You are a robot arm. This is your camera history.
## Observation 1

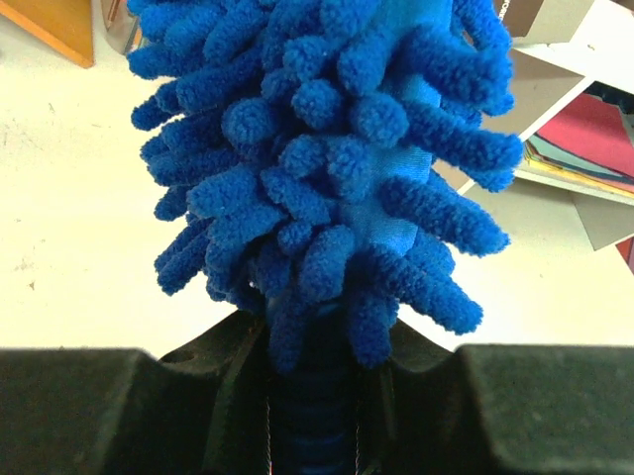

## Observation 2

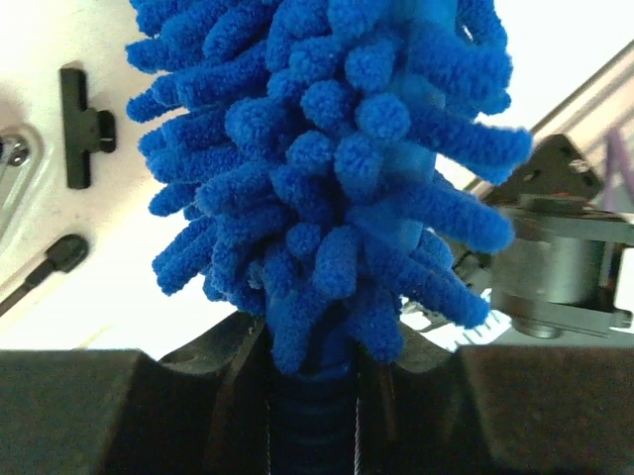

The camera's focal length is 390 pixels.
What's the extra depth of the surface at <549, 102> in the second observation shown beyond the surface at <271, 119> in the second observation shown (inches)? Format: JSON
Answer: {"result_in": 10.4}
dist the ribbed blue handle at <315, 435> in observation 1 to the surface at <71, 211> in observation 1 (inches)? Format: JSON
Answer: {"result_in": 14.0}
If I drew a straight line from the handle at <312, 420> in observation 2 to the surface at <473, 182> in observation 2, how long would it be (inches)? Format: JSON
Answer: {"result_in": 12.2}
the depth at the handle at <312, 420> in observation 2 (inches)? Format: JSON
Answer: {"result_in": 3.7}
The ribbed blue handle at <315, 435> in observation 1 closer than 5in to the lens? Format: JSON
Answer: {"result": true}
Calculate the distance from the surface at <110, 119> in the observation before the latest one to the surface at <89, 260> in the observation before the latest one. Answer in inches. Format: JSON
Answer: {"result_in": 6.6}
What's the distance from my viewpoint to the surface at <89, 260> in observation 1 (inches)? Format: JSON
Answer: {"result_in": 13.5}
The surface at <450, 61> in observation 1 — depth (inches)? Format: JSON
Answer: {"result_in": 2.7}
